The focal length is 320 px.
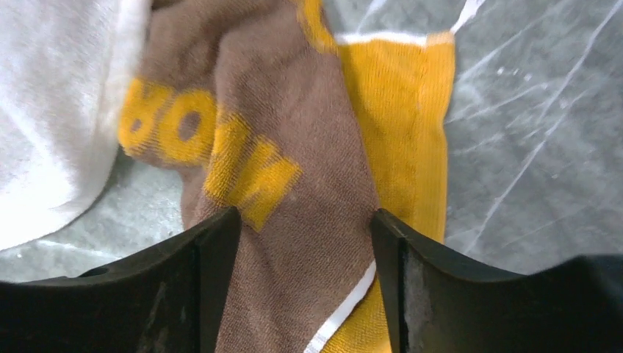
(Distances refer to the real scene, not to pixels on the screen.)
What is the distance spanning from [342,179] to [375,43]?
0.237ft

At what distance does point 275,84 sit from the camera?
0.148 meters

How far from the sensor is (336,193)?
0.149 meters

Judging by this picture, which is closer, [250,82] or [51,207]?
[250,82]

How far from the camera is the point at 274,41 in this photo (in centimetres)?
14.6

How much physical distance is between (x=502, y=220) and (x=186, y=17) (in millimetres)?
179

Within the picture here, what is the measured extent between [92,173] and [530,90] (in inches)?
9.04

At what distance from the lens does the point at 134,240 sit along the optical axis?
0.186 metres

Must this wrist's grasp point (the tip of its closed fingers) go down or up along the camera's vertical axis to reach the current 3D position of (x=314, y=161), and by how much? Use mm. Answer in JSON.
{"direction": "up", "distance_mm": 25}

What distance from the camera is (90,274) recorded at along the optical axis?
75mm

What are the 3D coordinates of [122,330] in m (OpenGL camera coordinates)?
(-0.038, -0.030, -0.062)

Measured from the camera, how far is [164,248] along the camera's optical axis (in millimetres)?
93

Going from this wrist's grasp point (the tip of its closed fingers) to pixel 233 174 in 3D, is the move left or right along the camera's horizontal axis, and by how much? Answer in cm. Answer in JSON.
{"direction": "left", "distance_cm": 3.2}

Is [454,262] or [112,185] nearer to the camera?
[454,262]

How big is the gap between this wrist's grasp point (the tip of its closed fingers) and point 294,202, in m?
0.008

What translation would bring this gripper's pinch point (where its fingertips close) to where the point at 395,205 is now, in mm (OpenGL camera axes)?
(45, 4, -9)

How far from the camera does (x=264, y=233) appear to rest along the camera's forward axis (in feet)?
0.498

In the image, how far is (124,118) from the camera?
0.501 ft

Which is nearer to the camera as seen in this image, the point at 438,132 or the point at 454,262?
the point at 454,262

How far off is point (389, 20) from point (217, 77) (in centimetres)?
9.1

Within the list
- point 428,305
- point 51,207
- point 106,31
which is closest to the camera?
point 428,305

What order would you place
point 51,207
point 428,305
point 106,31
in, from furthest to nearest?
point 51,207 > point 106,31 > point 428,305

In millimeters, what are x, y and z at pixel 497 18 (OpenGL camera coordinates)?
(89, 78, -157)

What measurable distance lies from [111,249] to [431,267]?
0.619 ft

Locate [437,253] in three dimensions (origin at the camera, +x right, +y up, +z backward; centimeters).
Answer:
(3.3, -2.2, -8.7)

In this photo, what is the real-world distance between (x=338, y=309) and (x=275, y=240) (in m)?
0.044

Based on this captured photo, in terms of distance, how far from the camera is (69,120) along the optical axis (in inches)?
5.93
